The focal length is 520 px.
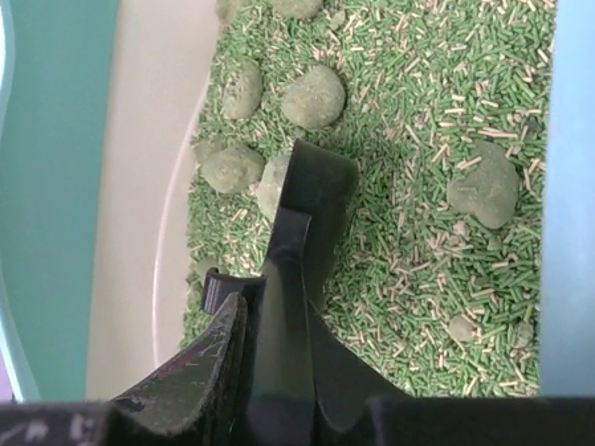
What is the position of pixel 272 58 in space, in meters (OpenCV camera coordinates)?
(-0.015, -0.096, 0.304)

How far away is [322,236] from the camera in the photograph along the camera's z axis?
18.3 cm

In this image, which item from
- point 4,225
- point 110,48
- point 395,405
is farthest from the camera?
point 110,48

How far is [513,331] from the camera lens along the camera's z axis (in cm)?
20.2

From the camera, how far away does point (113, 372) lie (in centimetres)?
31.6

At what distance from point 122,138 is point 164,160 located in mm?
31

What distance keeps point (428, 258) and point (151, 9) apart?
223 millimetres

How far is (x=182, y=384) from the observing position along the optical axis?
3.27 inches

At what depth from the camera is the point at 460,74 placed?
0.221 meters

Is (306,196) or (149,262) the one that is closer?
(306,196)

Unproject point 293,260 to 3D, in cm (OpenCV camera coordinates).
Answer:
(-0.1, 1.2, 17.4)

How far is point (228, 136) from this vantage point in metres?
0.322

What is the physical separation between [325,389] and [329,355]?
17 mm

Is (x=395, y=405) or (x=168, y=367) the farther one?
(x=168, y=367)

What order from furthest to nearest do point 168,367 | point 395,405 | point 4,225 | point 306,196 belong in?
point 4,225, point 306,196, point 168,367, point 395,405

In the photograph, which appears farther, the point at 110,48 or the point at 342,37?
the point at 110,48

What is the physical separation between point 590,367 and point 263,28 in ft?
0.942

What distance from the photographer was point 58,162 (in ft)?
0.914

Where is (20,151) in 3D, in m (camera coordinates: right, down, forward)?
(-0.139, -0.036, 0.256)

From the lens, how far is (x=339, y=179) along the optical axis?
0.185 meters

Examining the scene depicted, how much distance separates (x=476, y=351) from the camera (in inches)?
8.43

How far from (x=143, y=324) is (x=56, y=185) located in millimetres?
106
